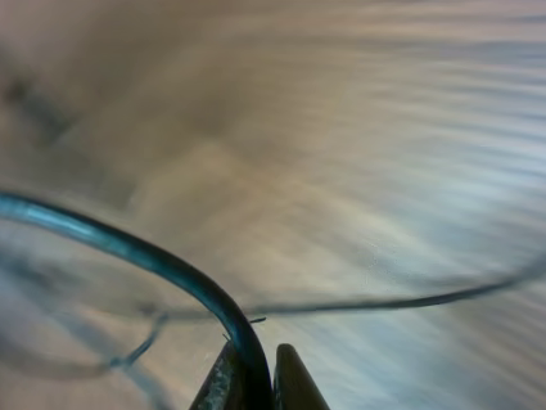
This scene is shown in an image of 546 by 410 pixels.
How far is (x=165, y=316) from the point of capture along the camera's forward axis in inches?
11.94

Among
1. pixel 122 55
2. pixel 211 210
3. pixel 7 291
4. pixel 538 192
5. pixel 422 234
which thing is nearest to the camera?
pixel 538 192

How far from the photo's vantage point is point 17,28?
0.430 metres

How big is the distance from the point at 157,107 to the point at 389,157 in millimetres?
184

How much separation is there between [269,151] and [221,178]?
4.0 cm

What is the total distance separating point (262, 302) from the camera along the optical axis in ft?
0.860

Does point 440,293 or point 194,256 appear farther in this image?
point 194,256

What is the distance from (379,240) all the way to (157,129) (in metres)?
0.188

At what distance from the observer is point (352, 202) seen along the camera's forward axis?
237 mm

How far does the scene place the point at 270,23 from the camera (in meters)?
0.271

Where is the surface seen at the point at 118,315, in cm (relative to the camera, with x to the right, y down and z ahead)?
(-12.2, 8.8, 32.8)

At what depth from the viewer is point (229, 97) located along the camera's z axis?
0.935ft

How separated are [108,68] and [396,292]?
0.952 feet

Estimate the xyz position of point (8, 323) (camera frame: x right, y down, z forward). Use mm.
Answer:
(-263, 117, 408)

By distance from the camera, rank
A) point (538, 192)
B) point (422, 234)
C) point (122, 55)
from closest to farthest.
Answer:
point (538, 192) < point (422, 234) < point (122, 55)

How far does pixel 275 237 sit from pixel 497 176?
0.127 m

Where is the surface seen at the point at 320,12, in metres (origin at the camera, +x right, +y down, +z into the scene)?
(0.029, -0.117, 0.254)

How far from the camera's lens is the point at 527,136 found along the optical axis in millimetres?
196

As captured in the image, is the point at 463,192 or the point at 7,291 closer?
the point at 463,192

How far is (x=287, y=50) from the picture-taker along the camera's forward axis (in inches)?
10.39

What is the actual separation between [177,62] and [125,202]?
0.116 metres

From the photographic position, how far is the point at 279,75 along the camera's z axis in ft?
0.871

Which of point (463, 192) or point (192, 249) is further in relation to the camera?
point (192, 249)
